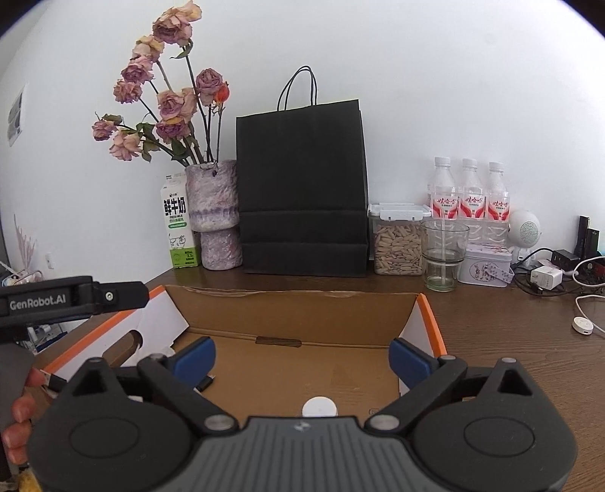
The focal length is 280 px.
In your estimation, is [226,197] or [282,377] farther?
[226,197]

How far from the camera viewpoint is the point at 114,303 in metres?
0.146

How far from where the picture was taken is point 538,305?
1.124ft

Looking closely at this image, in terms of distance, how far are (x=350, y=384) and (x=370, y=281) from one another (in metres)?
0.274

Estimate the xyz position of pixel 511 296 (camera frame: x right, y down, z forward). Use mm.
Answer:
(356, 40, 384)

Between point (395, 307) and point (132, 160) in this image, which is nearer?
point (395, 307)

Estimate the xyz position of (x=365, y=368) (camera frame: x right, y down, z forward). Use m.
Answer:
(0.065, 0.100, 0.279)

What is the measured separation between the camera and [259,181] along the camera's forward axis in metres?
0.520

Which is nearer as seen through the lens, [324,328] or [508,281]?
[324,328]

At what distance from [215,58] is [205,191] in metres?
0.381

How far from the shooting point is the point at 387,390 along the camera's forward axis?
0.245 meters

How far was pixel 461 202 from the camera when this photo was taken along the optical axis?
1.585 feet

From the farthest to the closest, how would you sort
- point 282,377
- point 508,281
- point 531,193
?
point 531,193
point 508,281
point 282,377

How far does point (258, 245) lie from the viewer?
560mm

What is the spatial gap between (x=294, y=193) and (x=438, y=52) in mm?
458

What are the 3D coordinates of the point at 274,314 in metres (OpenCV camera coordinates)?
(-0.034, 0.048, 0.327)

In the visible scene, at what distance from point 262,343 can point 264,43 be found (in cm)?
65.4

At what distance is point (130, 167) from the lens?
2.348 ft

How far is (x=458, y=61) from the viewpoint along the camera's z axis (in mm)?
406

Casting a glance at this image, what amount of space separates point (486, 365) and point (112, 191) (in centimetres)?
107.2

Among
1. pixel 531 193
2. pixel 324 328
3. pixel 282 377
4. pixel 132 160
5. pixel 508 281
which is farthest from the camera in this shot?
pixel 132 160

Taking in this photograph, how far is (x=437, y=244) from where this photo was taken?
16.91 inches

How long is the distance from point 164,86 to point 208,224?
46.3cm
